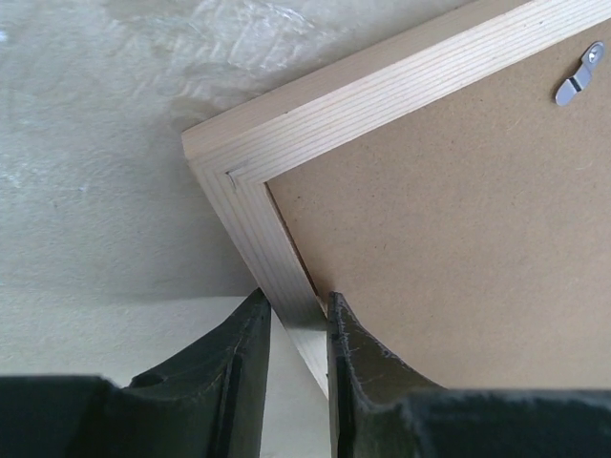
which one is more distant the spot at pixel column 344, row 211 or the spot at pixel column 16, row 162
I think the spot at pixel column 344, row 211.
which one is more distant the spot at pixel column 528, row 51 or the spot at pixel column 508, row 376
I think the spot at pixel column 508, row 376.
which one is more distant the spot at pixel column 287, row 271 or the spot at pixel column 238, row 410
I think the spot at pixel column 287, row 271.
